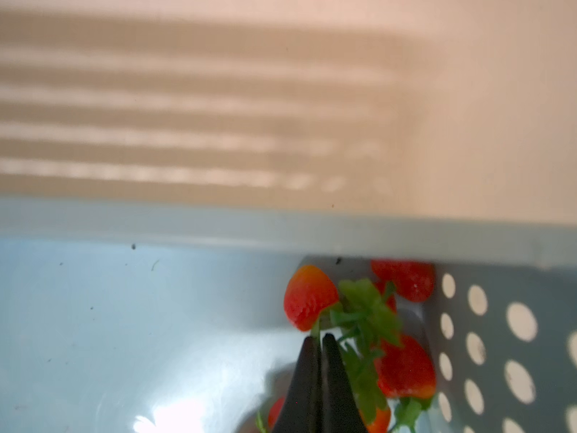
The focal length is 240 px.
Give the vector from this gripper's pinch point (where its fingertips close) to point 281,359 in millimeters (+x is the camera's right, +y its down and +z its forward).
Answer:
(-12, 13, 21)

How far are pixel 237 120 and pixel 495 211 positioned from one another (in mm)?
134

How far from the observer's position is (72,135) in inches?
4.94

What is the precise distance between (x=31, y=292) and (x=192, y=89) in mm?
116

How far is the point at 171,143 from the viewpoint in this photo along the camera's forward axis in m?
0.122

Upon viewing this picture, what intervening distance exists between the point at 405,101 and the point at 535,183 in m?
0.076

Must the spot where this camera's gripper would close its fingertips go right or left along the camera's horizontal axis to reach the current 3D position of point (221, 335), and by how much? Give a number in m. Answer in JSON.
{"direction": "left", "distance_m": 0.040}

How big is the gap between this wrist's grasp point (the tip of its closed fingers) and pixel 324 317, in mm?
13

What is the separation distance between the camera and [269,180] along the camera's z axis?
0.118 meters

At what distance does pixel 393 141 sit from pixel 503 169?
0.057 m

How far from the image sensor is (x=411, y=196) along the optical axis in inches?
4.44

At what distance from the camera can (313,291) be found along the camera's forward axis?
10.3cm

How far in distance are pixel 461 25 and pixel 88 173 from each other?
0.651ft

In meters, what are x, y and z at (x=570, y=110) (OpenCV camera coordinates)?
(0.145, -0.051, 0.111)

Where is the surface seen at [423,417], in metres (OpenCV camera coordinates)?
(0.061, 0.085, 0.105)

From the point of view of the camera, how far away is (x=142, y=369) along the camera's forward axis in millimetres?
120

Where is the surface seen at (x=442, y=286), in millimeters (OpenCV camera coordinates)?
(65, 27, 96)

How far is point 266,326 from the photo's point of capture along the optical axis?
0.382 feet

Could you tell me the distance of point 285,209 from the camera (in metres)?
0.117

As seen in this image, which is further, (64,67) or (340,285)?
(64,67)

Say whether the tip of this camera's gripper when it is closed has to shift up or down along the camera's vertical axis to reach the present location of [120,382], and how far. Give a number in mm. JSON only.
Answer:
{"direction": "down", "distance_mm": 22}

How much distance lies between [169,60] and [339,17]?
88 mm

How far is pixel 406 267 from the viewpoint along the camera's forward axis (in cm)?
10.3
